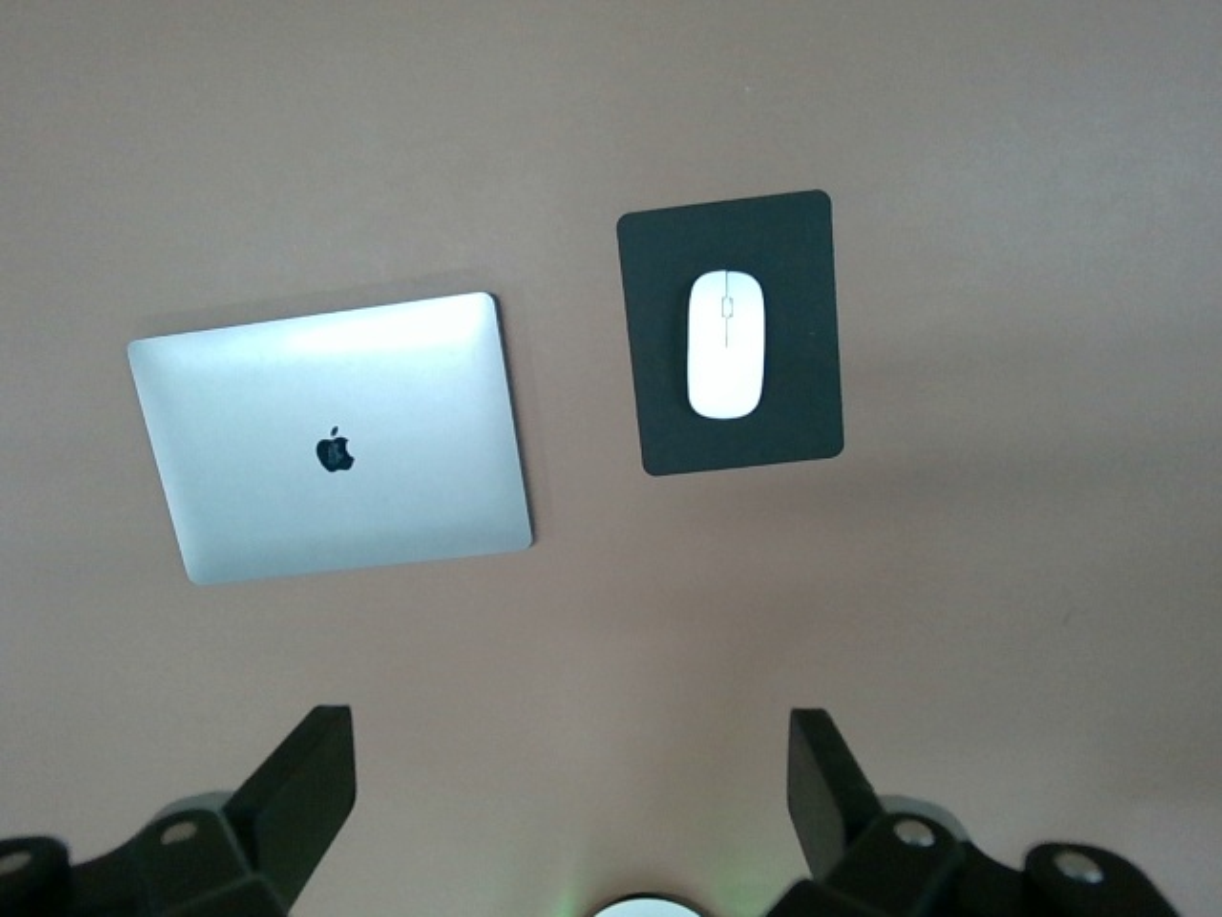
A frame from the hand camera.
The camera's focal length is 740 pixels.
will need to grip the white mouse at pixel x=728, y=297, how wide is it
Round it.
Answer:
~6 cm
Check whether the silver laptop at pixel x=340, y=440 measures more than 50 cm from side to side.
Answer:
no
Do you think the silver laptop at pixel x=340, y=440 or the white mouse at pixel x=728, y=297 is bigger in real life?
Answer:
the silver laptop
